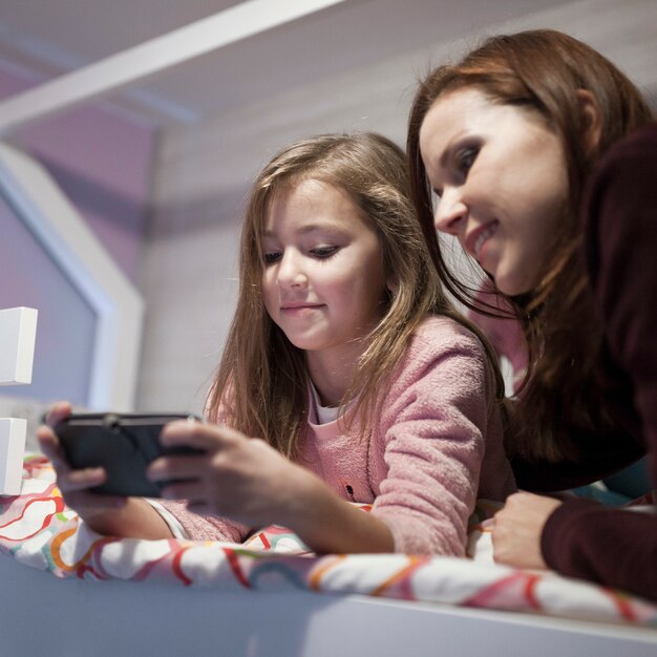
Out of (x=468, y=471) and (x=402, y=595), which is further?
(x=468, y=471)

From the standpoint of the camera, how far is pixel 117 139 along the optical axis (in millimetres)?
2309

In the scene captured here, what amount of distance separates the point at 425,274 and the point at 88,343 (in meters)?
1.36

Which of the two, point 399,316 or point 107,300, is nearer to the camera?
point 399,316

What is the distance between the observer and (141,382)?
2252 millimetres

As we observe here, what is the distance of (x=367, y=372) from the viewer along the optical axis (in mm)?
902

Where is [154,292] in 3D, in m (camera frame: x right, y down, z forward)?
(-0.48, -0.10, 2.29)

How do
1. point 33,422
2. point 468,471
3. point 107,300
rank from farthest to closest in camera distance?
point 107,300 > point 33,422 > point 468,471

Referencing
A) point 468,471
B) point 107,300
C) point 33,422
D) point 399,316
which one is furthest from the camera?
point 107,300

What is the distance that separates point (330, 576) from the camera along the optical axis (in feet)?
1.86

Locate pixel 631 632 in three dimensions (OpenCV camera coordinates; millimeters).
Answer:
(168, 169, 461)

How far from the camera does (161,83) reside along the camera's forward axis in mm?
2170

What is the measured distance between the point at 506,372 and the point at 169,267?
3.58ft

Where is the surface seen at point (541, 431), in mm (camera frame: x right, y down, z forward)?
(193, 94, 755)

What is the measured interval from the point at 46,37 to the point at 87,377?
833mm

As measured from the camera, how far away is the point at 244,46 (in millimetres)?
1443

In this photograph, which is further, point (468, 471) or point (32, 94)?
point (32, 94)

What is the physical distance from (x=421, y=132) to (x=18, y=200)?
1.45 meters

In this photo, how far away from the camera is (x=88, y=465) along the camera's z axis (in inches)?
25.8

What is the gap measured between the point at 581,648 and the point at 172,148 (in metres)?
2.11

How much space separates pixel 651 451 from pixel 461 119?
0.37 metres

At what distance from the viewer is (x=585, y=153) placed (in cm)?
69

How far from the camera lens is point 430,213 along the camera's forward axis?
92cm
